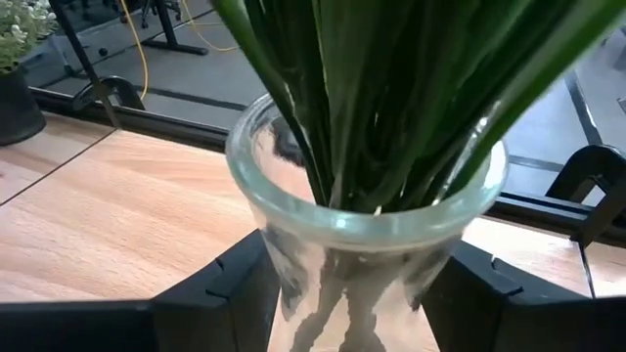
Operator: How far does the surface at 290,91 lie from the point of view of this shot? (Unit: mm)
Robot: 60
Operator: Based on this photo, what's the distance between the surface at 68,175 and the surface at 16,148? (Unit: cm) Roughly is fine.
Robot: 12
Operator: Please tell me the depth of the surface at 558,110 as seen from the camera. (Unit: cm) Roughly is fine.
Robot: 207
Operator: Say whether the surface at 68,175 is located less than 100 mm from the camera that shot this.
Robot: No
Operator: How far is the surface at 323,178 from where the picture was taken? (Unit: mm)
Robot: 72
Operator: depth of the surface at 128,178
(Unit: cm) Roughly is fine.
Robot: 32
